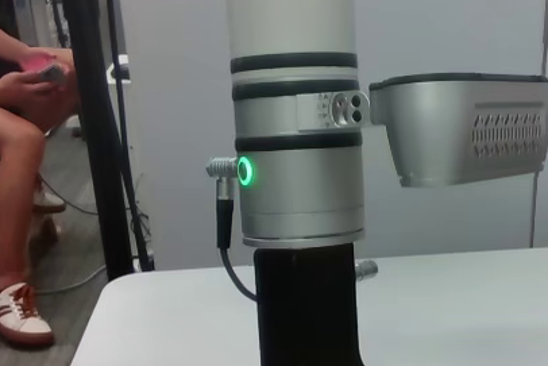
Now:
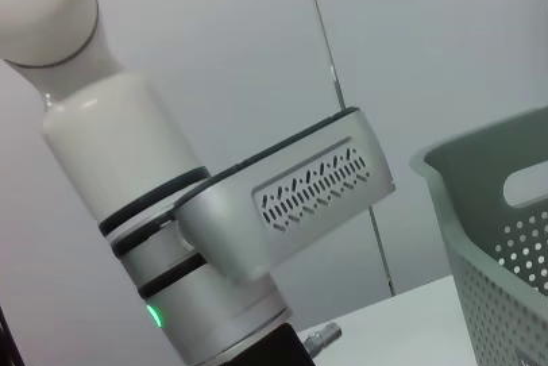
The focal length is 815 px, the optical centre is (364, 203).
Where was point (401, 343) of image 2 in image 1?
[539, 305]
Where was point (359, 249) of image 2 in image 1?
[510, 185]
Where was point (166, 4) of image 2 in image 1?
out of view
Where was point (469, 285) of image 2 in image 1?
out of view
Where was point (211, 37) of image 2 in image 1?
out of view
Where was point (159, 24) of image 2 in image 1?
out of view
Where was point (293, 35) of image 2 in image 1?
out of view
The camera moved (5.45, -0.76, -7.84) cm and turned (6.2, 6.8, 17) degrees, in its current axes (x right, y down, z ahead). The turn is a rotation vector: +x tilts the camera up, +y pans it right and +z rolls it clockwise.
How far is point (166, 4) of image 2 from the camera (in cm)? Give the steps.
Same point in image 1: out of view, so can't triangulate
Estimated depth ≈ 79.0 cm
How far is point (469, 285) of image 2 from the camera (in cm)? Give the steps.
Same point in image 1: out of view, so can't triangulate
Estimated depth ≈ 49.9 cm
